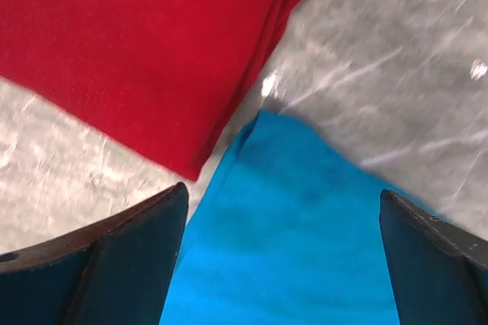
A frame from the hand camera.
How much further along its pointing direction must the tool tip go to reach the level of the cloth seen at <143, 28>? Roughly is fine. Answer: 0.04 m.
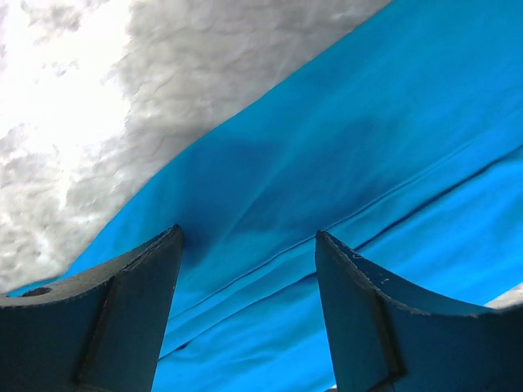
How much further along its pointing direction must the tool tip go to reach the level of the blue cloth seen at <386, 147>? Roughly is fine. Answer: 0.03 m.
